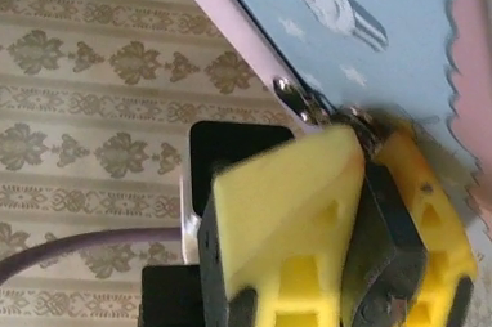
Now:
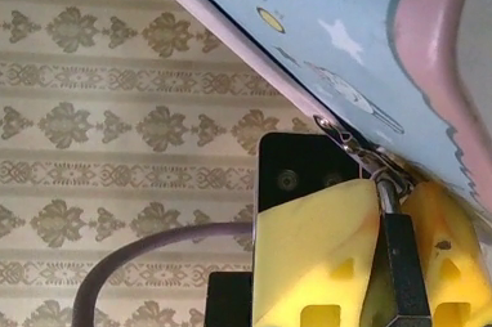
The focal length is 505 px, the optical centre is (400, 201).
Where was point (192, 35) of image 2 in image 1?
[161, 64]
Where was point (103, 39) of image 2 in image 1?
[68, 63]
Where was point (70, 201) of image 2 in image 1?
[15, 225]
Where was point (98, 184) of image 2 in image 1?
[48, 209]
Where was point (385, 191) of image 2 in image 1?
moved
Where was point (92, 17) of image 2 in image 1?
[58, 41]
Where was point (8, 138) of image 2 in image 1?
out of view
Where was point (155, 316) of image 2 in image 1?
out of view
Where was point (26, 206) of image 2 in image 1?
out of view
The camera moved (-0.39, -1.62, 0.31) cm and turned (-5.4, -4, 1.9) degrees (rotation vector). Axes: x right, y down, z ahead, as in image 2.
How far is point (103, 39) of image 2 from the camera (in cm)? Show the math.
Match in image 1: (68, 63)
Lens distortion: too large to triangulate
Depth by eye ≈ 72.6 cm
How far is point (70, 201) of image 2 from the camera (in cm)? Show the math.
Match in image 1: (15, 225)
Lens distortion: too large to triangulate
Depth by eye ≈ 70.2 cm
